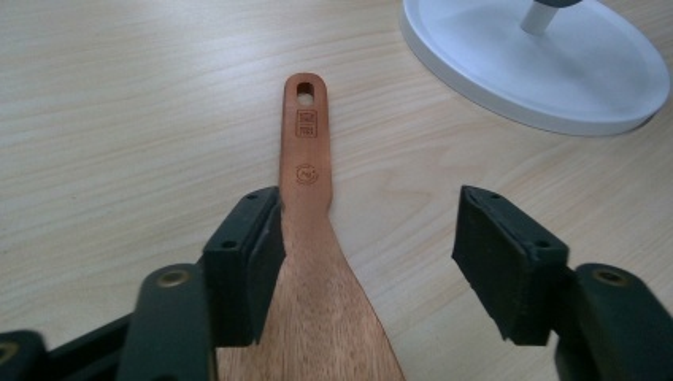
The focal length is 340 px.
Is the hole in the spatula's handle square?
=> No, it's an elongated, rounded slot.
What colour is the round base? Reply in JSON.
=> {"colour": "white"}
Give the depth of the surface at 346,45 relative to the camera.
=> 23.7 centimeters
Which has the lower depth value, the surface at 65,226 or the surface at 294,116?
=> the surface at 65,226
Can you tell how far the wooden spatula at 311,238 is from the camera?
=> 14.5 centimeters
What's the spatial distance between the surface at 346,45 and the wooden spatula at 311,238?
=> 15.2 centimeters
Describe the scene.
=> A wooden spatula lies on a pale wood-grain surface, with its handle pointing away from the camera. The black jaws of a gripper reach in from the bottom corners, and a round white base with a short post is at the top right.
